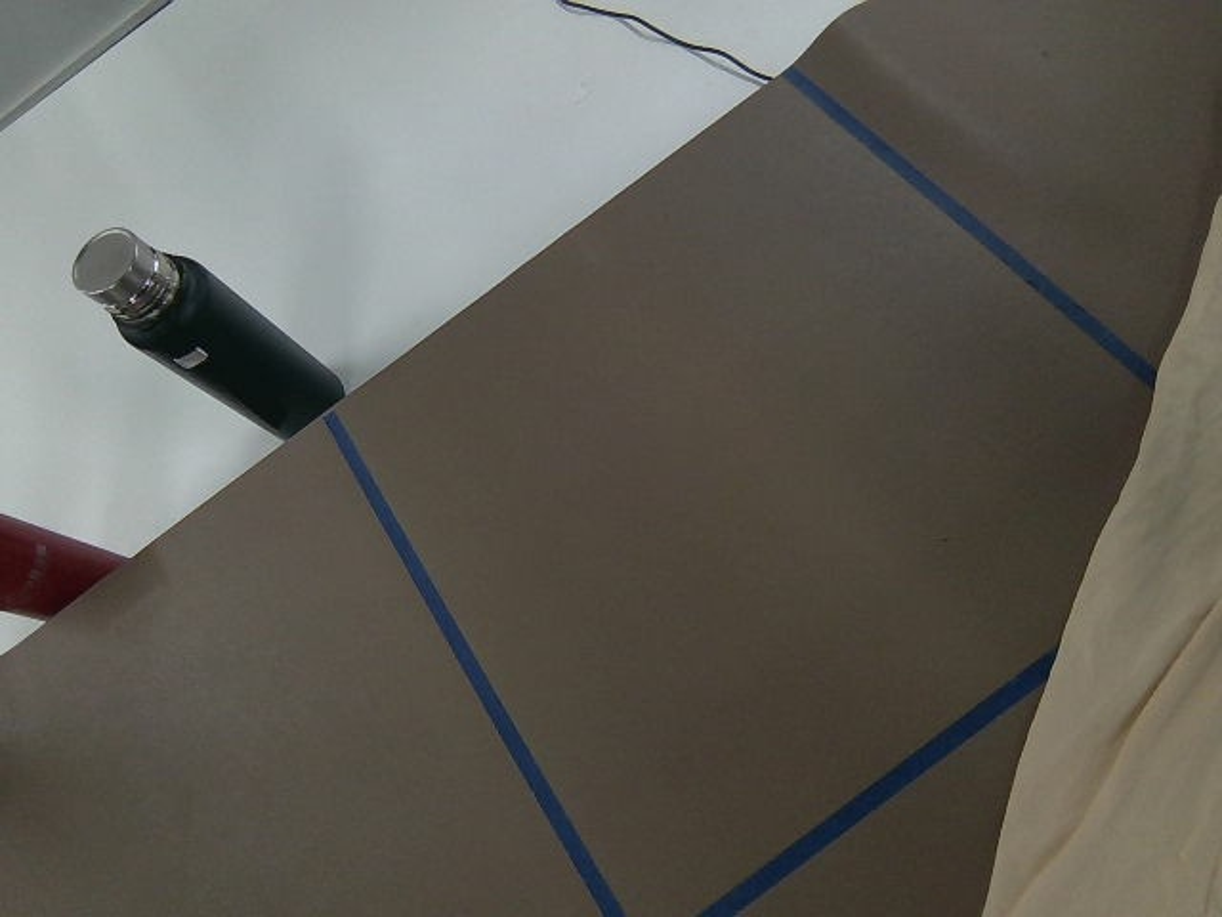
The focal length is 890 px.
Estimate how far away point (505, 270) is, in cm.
75.3
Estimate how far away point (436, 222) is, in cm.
79.4
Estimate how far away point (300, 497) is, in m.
0.604
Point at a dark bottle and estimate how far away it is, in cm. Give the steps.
Position in the image: (176, 314)
Opposite edges: (178, 373), (232, 292)
Span in pixels = sqrt((232 - 178)**2 + (373 - 292)**2) = 97 px
Actual span ~ 6.6 cm
Depth = focal length * actual span / span in pixels = 890 * 6.6 / 97 = 60.6 cm
